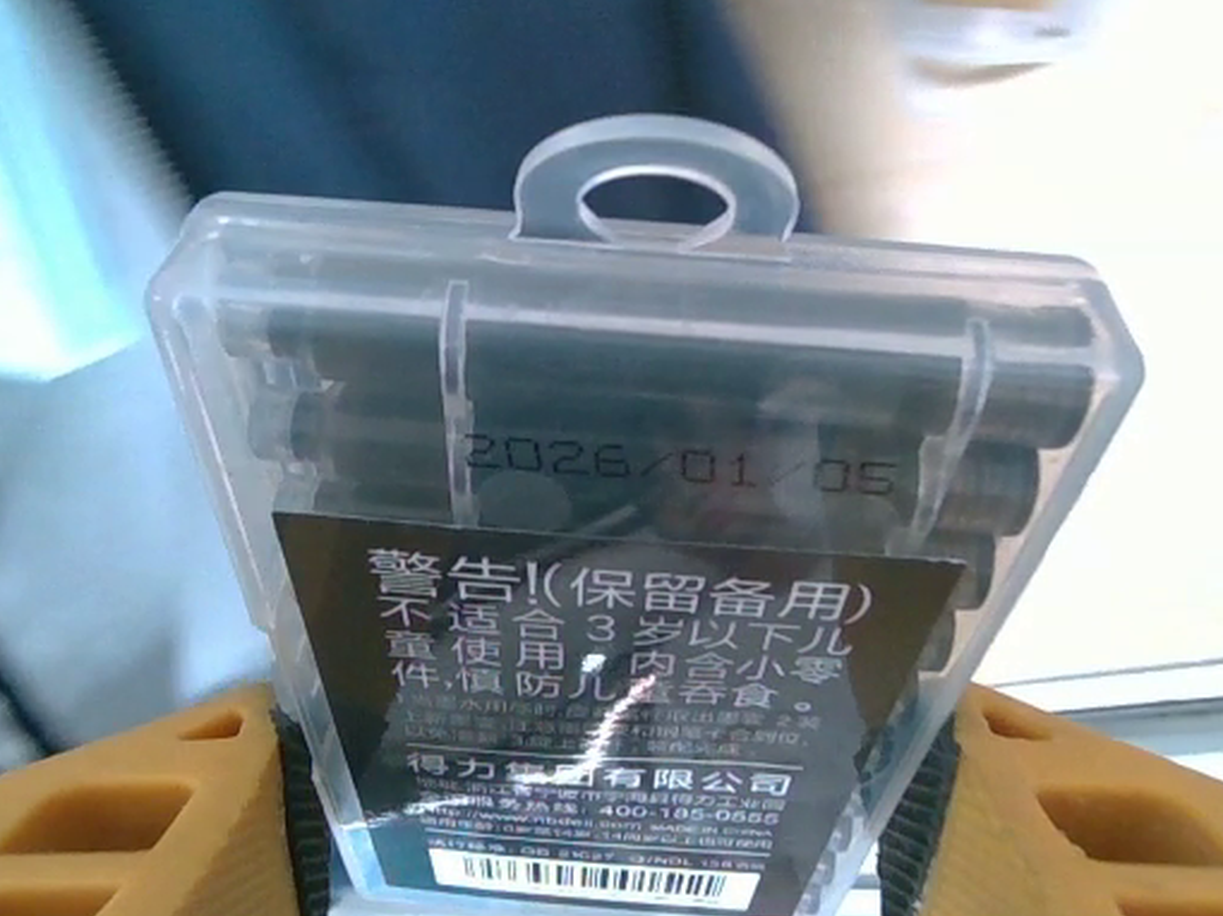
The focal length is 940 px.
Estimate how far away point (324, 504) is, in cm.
6.7
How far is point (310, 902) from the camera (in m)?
0.087
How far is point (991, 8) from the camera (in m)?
0.193
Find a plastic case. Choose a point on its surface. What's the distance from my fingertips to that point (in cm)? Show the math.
Where the fingertips would meet: pixel (625, 748), depth ≈ 9.4 cm
Plastic case: pixel (641, 528), depth ≈ 6.7 cm
Forward = object depth − fingertip depth = 6.7 − 9.4 = -2.7 cm
Right of the fingertips ≈ 0.1 cm
Down from the fingertips ≈ -2.6 cm
Straight-line distance = √(forward² + right² + down²) = √((-2.7)² + 0.1² + (-2.6)²) = 3.7 cm
